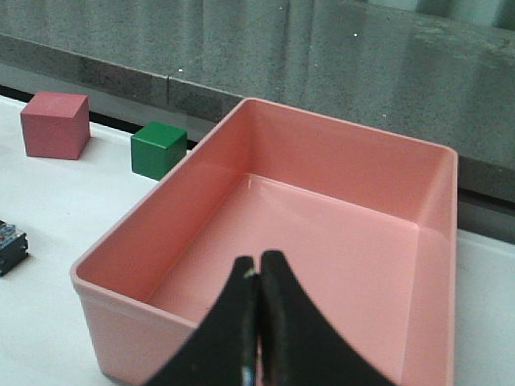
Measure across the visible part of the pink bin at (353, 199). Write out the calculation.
True size ≈ 25.7 cm
Opposite edges: (104, 236), (454, 258)
Size in pixels = √((454 - 104)² + (258 - 236)²) = 351 px
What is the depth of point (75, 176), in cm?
56.1
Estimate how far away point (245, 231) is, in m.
0.501
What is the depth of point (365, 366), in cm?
6.9
